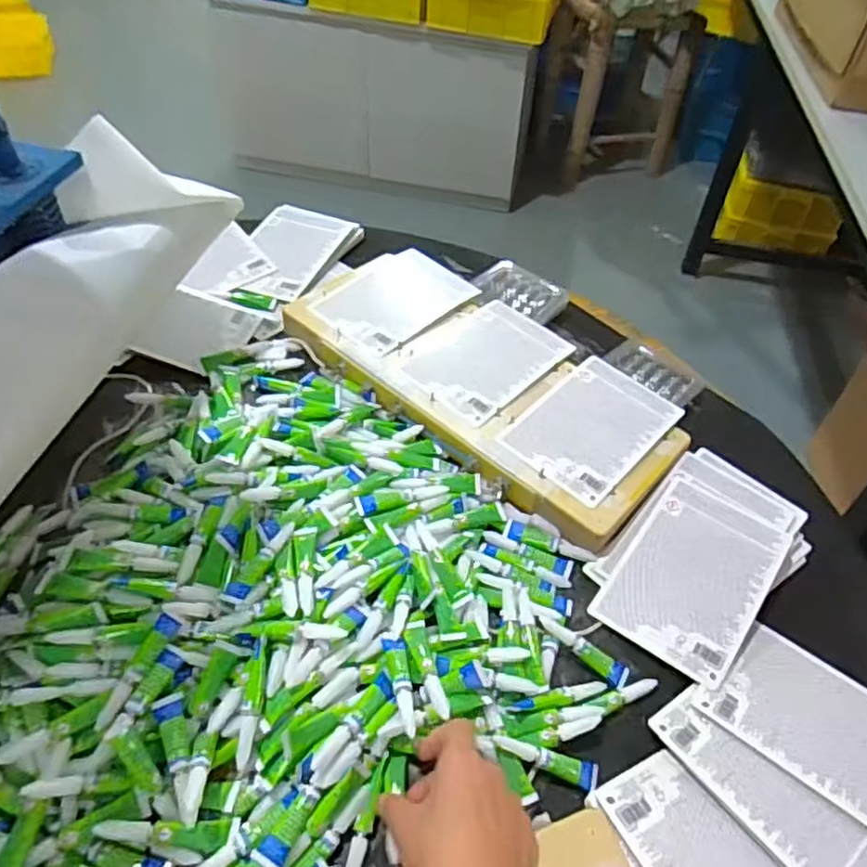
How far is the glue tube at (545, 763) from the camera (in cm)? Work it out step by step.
Endpoints: (492, 736), (595, 786)
Actual span ≈ 8.1 cm
Span in the image = √((595 − 492)² + (786 − 736)²) = 114 px
Focal length ≈ 690 px
Distance from the camera = focal length × actual span ÷ span in the image = 690 × 8.1 ÷ 114 = 49.0 cm
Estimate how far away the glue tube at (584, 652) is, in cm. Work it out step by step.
Endpoints: (539, 620), (627, 682)
Actual span ≈ 8.6 cm
Span in the image = √((627 − 539)² + (682 − 620)²) = 108 px
Distance from the camera = focal length × actual span ÷ span in the image = 690 × 8.6 ÷ 108 = 54.9 cm
